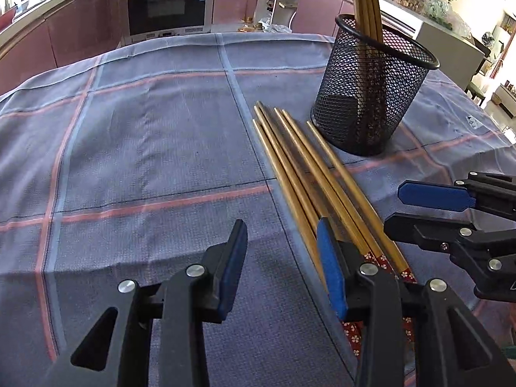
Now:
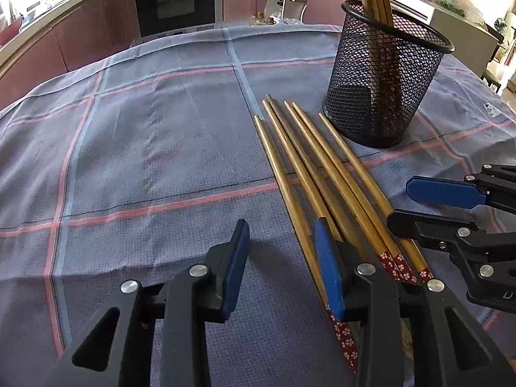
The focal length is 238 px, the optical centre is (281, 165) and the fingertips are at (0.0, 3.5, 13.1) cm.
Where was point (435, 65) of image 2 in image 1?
[421, 79]
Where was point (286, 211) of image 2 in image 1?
[276, 213]
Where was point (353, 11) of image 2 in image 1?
[346, 26]
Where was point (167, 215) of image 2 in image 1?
[162, 213]
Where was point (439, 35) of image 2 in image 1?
[425, 51]
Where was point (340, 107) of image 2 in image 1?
[328, 116]
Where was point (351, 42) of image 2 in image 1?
[342, 55]
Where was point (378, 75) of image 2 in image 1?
[365, 87]
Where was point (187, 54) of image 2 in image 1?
[180, 56]
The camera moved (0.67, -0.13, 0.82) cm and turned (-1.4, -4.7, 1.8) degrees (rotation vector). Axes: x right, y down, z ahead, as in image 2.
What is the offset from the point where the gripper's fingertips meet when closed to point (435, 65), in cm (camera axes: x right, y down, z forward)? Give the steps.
Same point in image 1: (421, 79)
Lens distortion: too large to triangulate
Depth by eye ≈ 12.6 cm
Right of the camera ≈ 10.5 cm
Down from the camera ≈ -6.8 cm
From the fingertips = (right, down, depth) - fingertips = (10.5, -6.8, 12.6) - (0.0, 3.5, 13.1) = (10.5, -10.3, -0.5) cm
Would closing now pinch that exact spot? no
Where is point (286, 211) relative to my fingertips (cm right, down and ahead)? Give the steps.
Same point in image 1: (276, 213)
Lens distortion: small
With the camera's turn undone = (276, 213) rotated by (1.4, 4.7, -1.8) degrees = (297, 207)
Parallax in x = 297 - 286 = 11 px
Pixels from centre = 297 - 281 = 16 px
Depth = (focal length · move right - pixels from centre · move ahead) / parallax = (238 · 0.67 - 16 · 0.82) / 11 = (159.46 - 13.12) / 11 = 146.34 / 11 = 13.3 cm
Right of the camera = (x - centre x) · depth / focal length = (286 - 281) · 13.3 / 238 = 0.3 cm
Down from the camera = (y - centre y) · depth / focal length = (211 - 165) · 13.3 / 238 = 2.6 cm
From the fingertips = (right, down, depth) - fingertips = (0.3, 2.6, 13.3) - (0.0, 3.5, 13.1) = (0.3, -0.9, 0.2) cm
Would closing now pinch that exact spot? yes
